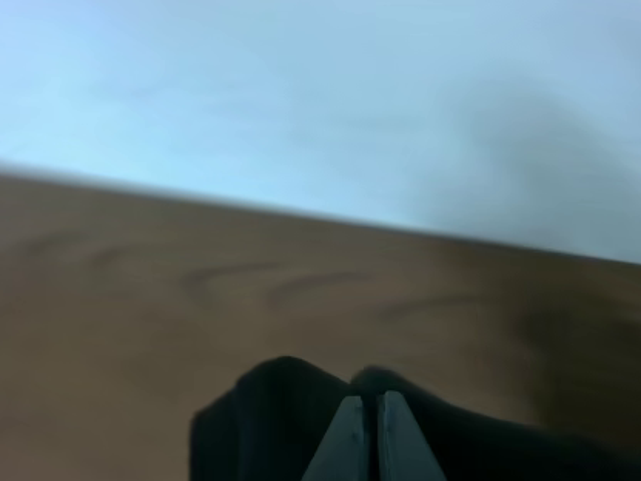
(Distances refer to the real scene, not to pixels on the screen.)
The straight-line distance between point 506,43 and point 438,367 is 27.1 centimetres.
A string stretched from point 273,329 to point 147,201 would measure 23.5 centimetres.
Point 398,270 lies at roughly 49.9 centimetres from the camera.
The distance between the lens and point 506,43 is 31.9 centimetres.
